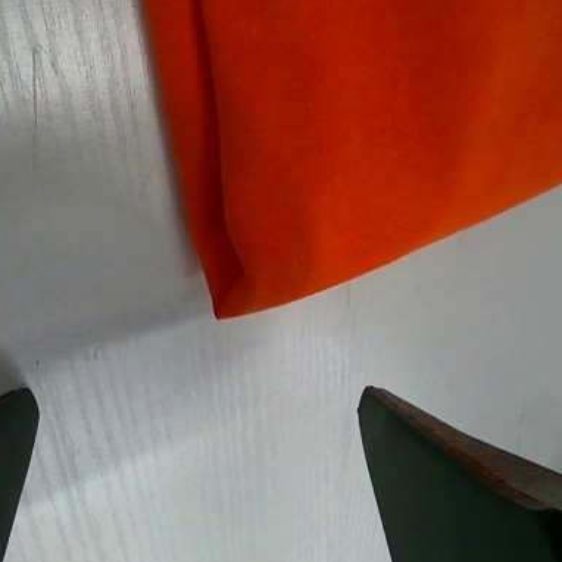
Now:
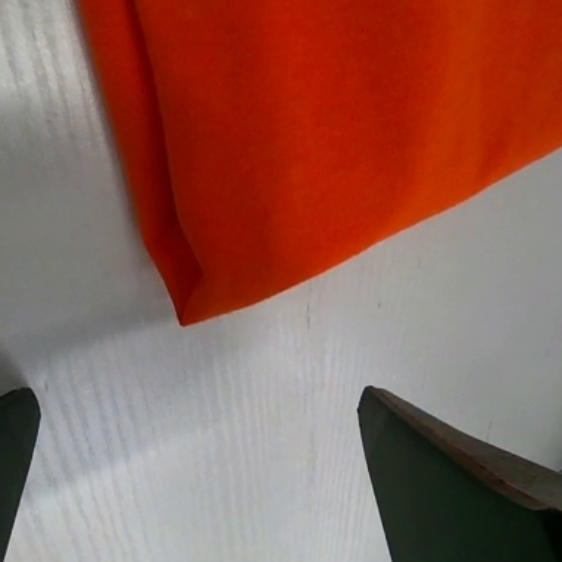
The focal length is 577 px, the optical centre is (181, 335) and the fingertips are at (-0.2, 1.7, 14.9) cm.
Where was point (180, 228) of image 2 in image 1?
[224, 226]
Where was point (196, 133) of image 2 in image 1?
[249, 134]
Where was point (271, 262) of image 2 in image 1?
[312, 262]
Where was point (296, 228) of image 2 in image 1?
[338, 227]
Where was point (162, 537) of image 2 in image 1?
[176, 533]
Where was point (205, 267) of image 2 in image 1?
[246, 264]
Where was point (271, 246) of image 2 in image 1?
[312, 247]
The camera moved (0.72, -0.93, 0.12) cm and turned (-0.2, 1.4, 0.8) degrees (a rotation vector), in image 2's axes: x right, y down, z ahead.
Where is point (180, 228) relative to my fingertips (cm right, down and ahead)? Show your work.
Match in image 1: (224, 226)
Lens distortion: small
Corrected for the turn = (224, 226) rotated by (0.2, -1.4, -0.8) degrees = (208, 224)
Shift in x = 208 - 180 = 28 px
Pixels from centre = 208 - 181 = 27 px
Depth = (focal length * move right - pixels from centre * move ahead) / shift = (577 * 0.72 - 27 * 0.12) / 28 = (415.44 - 3.24) / 28 = 412.2 / 28 = 14.7 cm
Right of the camera = (x - centre x) * depth / focal length = (180 - 181) * 14.7 / 577 = 0.0 cm
Down from the camera = (y - centre y) * depth / focal length = (228 - 335) * 14.7 / 577 = -2.7 cm
Offset = (right, down, depth) - fingertips = (0.0, -2.7, 14.7) - (-0.2, 1.7, 14.9) = (0.2, -4.4, -0.2) cm
Would closing now pinch that exact spot? no
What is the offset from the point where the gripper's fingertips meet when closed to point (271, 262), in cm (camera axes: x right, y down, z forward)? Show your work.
Match in image 1: (312, 262)
Lens distortion: small
Corrected for the turn = (312, 262) rotated by (0.2, -1.4, -0.8) degrees = (296, 259)
Shift in x = 296 - 271 = 25 px
Pixels from centre = 296 - 181 = 115 px
Depth = (focal length * move right - pixels from centre * move ahead) / shift = (577 * 0.72 - 115 * 0.12) / 25 = (415.44 - 13.8) / 25 = 401.64 / 25 = 16.1 cm
Right of the camera = (x - centre x) * depth / focal length = (271 - 181) * 16.1 / 577 = 2.5 cm
Down from the camera = (y - centre y) * depth / focal length = (262 - 335) * 16.1 / 577 = -2.0 cm
Offset = (right, down, depth) - fingertips = (2.5, -2.0, 16.1) - (-0.2, 1.7, 14.9) = (2.7, -3.7, 1.2) cm
Would closing now pinch that exact spot? no
